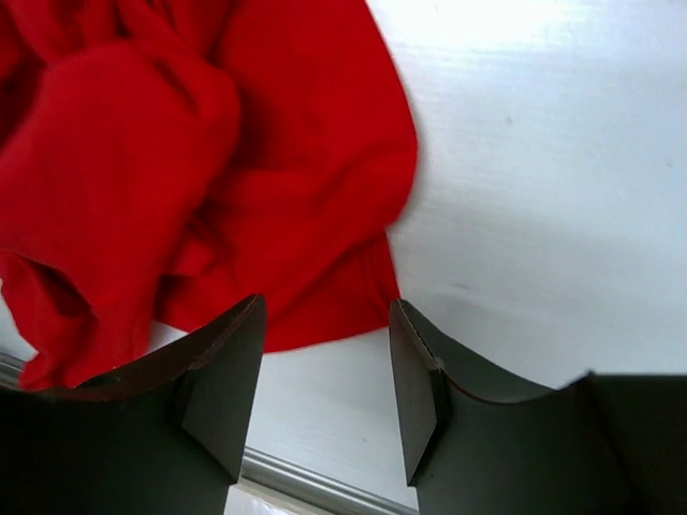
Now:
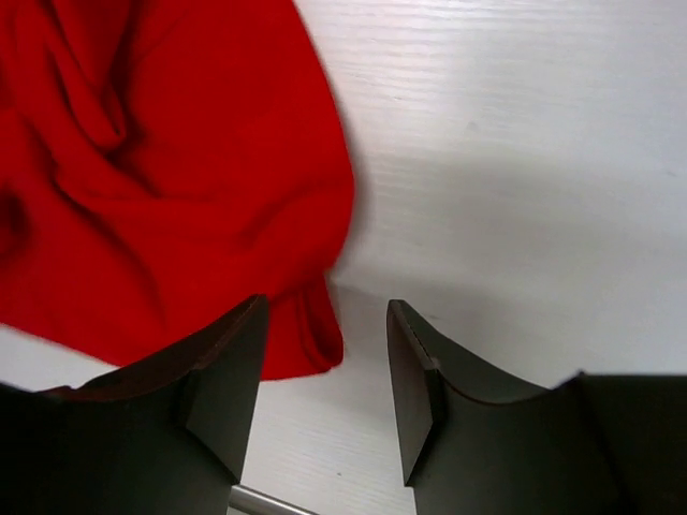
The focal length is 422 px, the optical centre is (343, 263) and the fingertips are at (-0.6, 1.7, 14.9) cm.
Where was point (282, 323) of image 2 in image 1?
[346, 282]
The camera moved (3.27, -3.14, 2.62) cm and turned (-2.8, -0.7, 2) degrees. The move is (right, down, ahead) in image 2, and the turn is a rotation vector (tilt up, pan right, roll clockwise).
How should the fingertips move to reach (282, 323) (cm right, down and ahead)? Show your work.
Same point in image 1: (346, 282)
Lens distortion: small
With the camera's turn undone = (346, 282) rotated by (2.8, 0.7, -2) degrees = (351, 261)
Shift in x = 351 - 282 = 69 px
Pixels from centre = 351 - 343 = 8 px
Depth = (focal length × move right - pixels from centre × move ahead) / shift = (422 × 3.27 - 8 × 2.62) / 69 = (1379.94 - 20.96) / 69 = 1358.98 / 69 = 19.7 cm
Right of the camera = (x - centre x) × depth / focal length = (282 - 343) × 19.7 / 422 = -2.8 cm
Down from the camera = (y - centre y) × depth / focal length = (323 - 263) × 19.7 / 422 = 2.8 cm
Offset = (right, down, depth) - fingertips = (-2.8, 2.8, 19.7) - (-0.6, 1.7, 14.9) = (-2.2, 1.1, 4.8) cm
Between the fingers? no
